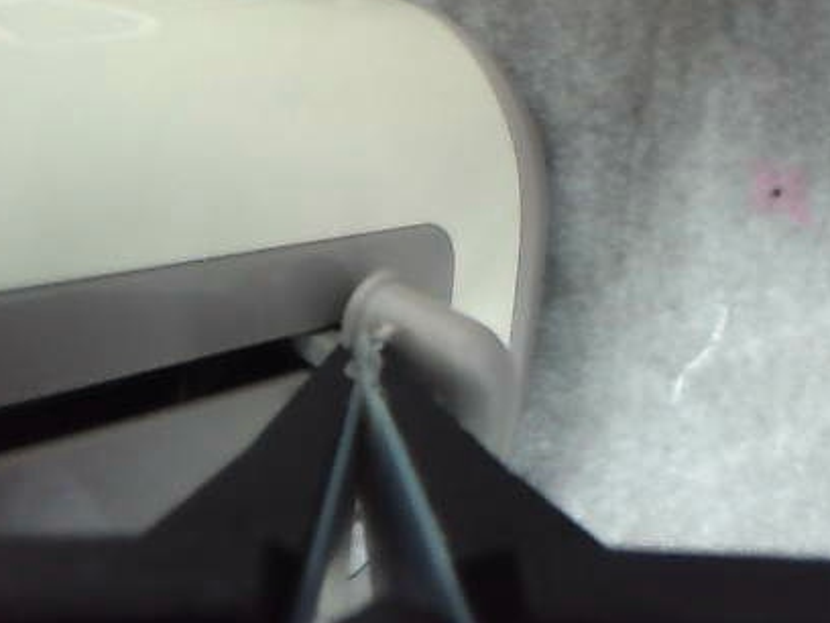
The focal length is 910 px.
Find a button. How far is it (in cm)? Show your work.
Position in the image: (418, 320)
Endpoints: (353, 291), (519, 409)
Span in pixels = √((519 - 353)² + (409 - 291)²) = 204 px
Physical span ≈ 3.1 cm
Distance from the camera = focal length × physical span / span in pixels = 910 × 3.1 / 204 = 13.8 cm
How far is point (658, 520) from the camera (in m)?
0.191
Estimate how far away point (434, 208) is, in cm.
15.5
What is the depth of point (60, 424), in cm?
12.0
